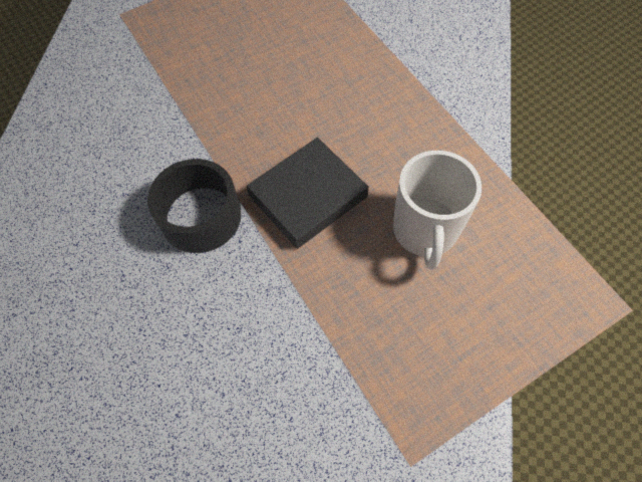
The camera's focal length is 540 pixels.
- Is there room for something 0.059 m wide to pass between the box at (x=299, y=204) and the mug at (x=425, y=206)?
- nope
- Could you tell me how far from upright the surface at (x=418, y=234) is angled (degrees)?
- 2 deg
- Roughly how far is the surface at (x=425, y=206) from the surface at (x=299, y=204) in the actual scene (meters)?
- 0.141 m
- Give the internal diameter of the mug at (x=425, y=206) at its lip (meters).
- 0.069 m
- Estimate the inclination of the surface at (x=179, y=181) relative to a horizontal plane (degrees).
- 90 deg
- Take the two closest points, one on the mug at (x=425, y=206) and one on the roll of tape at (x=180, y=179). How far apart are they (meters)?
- 0.168 m
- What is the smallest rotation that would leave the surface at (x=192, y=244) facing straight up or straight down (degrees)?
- 90 deg
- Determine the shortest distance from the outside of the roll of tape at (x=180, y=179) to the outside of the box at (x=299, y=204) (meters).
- 0.013 m
